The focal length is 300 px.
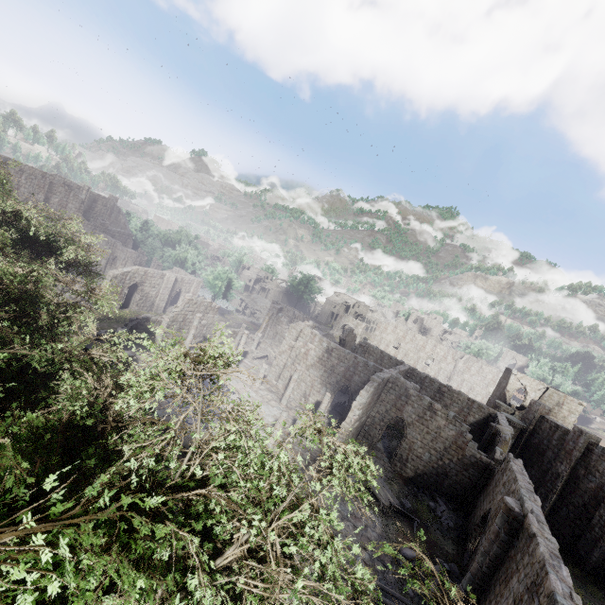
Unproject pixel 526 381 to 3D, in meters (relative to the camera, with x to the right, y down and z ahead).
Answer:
(29.45, 10.40, 39.84)

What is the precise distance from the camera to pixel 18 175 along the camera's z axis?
40312 mm

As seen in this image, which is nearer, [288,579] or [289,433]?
[288,579]

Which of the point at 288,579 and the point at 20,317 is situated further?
the point at 20,317

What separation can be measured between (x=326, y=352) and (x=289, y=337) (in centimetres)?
416

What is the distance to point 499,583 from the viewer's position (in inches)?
473

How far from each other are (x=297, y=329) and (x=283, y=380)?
220 inches

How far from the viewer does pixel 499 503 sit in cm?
1634

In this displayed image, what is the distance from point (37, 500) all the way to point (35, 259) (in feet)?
55.9

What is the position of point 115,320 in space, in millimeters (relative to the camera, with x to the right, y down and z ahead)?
(-21370, 2110, 34625)

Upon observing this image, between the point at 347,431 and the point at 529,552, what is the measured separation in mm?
11948

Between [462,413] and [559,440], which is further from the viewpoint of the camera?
[462,413]

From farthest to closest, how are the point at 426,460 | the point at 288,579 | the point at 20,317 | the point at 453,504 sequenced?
the point at 426,460
the point at 453,504
the point at 20,317
the point at 288,579

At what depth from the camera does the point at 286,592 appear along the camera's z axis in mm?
3984

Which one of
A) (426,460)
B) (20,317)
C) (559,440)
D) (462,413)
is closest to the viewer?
(20,317)

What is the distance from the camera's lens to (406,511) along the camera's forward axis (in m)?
19.5

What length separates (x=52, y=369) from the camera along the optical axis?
7.12 metres

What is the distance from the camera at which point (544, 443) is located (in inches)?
1088

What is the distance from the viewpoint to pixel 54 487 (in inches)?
135

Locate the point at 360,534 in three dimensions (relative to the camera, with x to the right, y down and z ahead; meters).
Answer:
(3.25, 12.98, 16.92)

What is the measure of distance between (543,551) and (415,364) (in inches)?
2507

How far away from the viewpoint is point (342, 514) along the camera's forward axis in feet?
58.4

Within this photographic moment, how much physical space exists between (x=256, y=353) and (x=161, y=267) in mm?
26221
